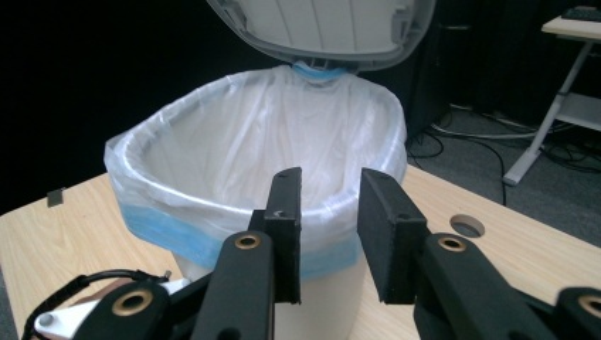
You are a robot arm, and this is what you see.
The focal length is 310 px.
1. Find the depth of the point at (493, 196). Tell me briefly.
150.0 cm or so.
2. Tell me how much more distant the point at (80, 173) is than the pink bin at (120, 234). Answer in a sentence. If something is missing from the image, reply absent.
absent
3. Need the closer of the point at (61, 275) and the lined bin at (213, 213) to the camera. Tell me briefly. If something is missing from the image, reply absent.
The lined bin at (213, 213).
